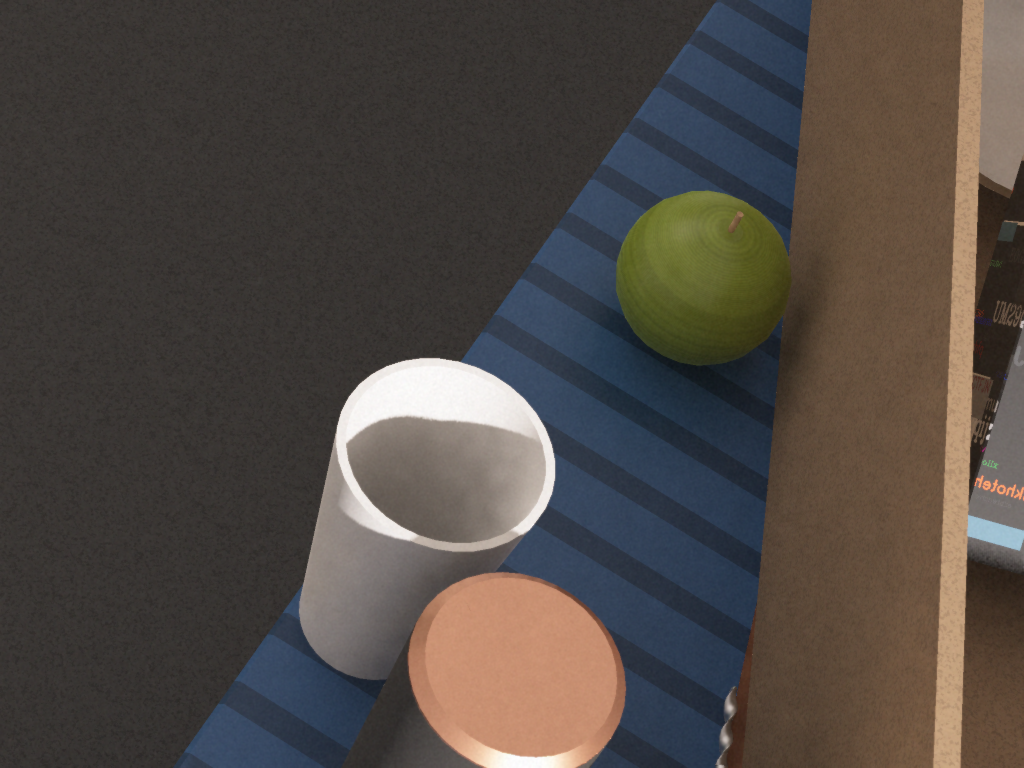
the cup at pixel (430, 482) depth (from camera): 80.3 cm
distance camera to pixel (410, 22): 219.9 cm
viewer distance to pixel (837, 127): 95.4 cm
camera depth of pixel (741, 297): 88.5 cm
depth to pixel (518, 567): 85.7 cm
